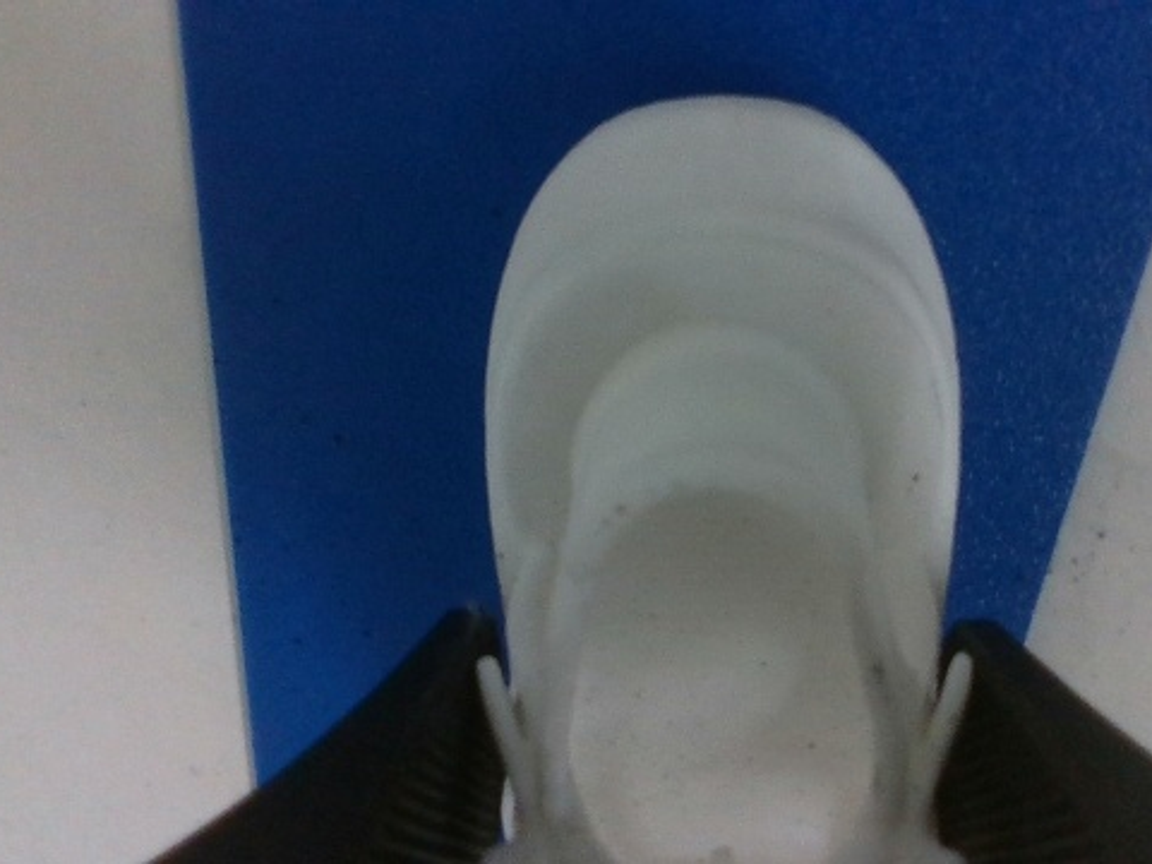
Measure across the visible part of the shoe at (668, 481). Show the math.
True span: about 5.9 cm
Edges: (490, 481), (956, 481)
Span in pixels = 956 - 490 = 466 px
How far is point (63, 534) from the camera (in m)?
0.15
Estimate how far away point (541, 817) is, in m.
0.11
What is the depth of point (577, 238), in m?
0.13
